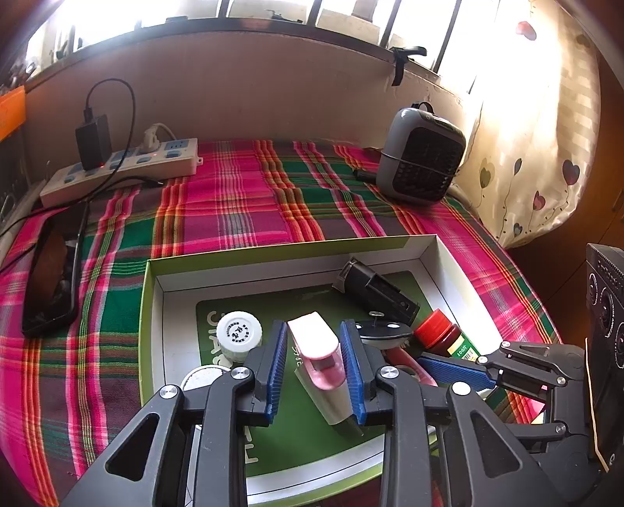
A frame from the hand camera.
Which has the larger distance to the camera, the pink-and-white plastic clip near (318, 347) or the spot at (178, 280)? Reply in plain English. The spot at (178, 280) is the more distant one.
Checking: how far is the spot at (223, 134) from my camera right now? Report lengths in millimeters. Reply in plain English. The spot at (223, 134) sits about 338 mm away.
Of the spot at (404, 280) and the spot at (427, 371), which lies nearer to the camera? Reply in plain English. The spot at (427, 371), by the look of it.
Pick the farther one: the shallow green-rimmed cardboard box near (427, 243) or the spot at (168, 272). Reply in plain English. Farther: the shallow green-rimmed cardboard box near (427, 243)
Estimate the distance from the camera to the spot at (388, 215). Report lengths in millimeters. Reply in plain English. 285 mm from the camera.
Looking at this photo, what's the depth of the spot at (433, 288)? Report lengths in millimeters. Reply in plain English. 212 mm.
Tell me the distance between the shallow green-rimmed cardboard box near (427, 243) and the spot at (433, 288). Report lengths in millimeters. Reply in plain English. roughly 45 mm
